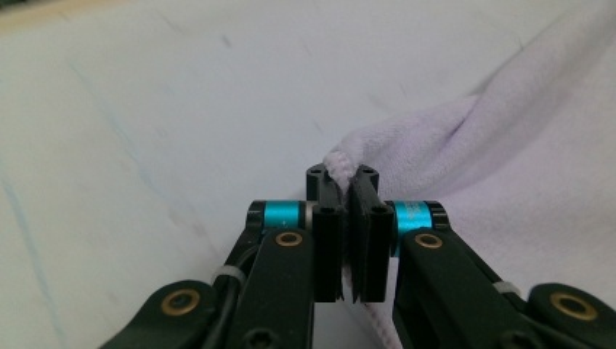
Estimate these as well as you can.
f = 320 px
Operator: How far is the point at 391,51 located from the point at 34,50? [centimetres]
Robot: 23.7 centimetres
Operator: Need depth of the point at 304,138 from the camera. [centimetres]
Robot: 17.2 centimetres
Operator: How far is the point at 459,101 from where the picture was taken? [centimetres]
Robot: 18.4 centimetres
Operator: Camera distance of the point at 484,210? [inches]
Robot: 5.5 inches
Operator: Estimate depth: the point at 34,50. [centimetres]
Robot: 20.3 centimetres
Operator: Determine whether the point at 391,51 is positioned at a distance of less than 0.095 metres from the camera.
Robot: nope
